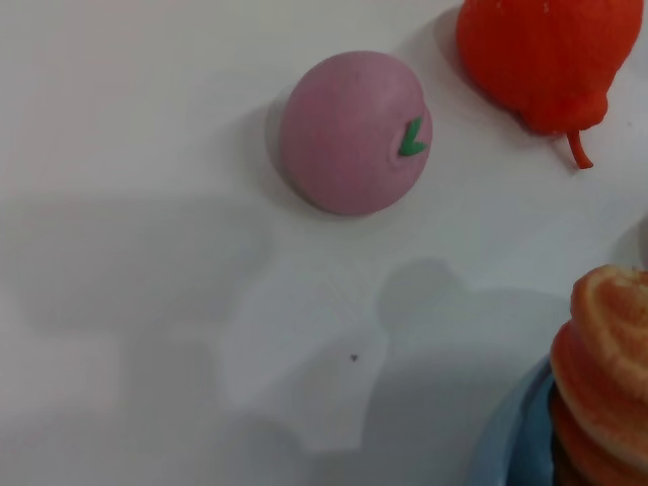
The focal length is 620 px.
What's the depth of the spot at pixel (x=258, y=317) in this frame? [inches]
9.4 in.
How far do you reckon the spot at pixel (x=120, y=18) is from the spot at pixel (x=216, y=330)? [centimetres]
14.8 cm.
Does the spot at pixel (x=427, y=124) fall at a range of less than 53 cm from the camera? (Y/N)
Y.
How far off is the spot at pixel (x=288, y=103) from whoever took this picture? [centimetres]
24.6 cm.
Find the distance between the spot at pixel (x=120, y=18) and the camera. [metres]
0.276 m.
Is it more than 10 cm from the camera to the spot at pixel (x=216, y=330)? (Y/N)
Y.
